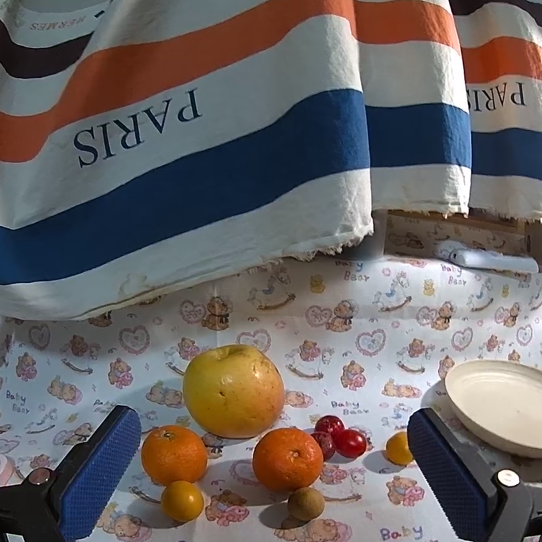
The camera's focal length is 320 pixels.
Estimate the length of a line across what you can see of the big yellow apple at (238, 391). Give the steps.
Real span ≈ 8.6 cm
Edge pixels: (182, 391), (283, 391)
Apparent span = 283 − 182 = 101 px
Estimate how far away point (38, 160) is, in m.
0.208
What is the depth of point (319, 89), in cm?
18.1
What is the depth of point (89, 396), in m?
0.312
